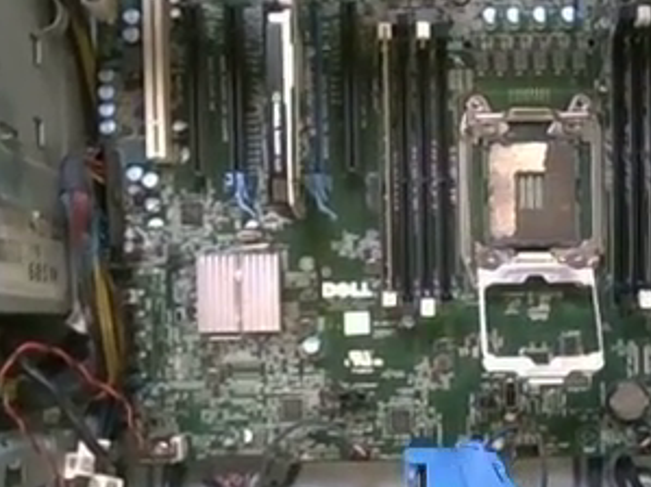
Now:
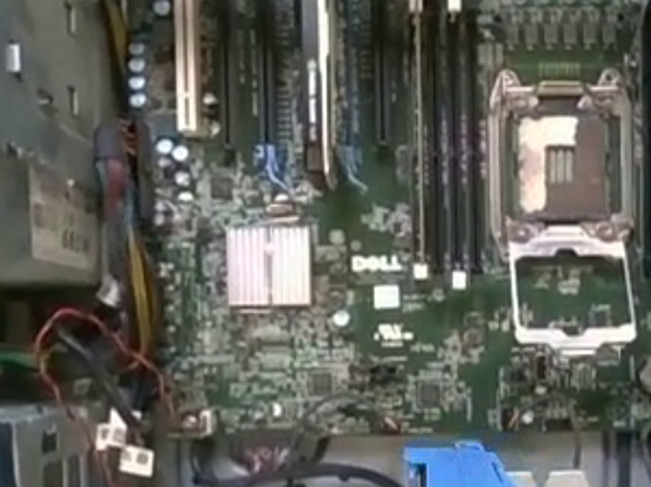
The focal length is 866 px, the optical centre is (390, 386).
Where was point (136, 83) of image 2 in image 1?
[105, 110]
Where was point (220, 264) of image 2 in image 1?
[191, 290]
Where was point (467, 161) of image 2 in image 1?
[437, 188]
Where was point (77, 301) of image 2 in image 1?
[44, 331]
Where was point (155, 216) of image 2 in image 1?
[125, 243]
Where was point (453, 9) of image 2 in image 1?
[423, 36]
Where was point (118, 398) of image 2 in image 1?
[85, 428]
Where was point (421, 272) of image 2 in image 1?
[390, 299]
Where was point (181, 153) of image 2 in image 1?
[151, 179]
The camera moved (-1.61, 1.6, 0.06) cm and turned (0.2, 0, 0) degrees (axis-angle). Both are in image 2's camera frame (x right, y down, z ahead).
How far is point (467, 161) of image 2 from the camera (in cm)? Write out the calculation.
In image 1: (437, 188)
Lens distortion: small
Without the rotation = (437, 188) rotated by (-0.2, 0, 0) degrees = (437, 191)
Shift in x = 437 − 467 = -30 px
Pixels from centre = 437 − 390 = 47 px
Depth = (focal length × move right − pixels from centre × move ahead) / shift = (866 × (-1.61) − 47 × 0.06) / (-30) = (-1394.26 − 2.82) / (-30) = -1397.08 / (-30) = 46.6 cm
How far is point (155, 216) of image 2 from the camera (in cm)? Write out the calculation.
In image 1: (125, 243)
Lens distortion: small
Without the rotation = (125, 243) rotated by (-0.2, 0, 0) degrees = (125, 246)
Shift in x = 125 − 155 = -30 px
Pixels from centre = 125 − 390 = -265 px
Depth = (focal length × move right − pixels from centre × move ahead) / shift = (866 × (-1.61) − (-265) × 0.06) / (-30) = (-1394.26 − (-15.9)) / (-30) = -1378.36 / (-30) = 45.9 cm
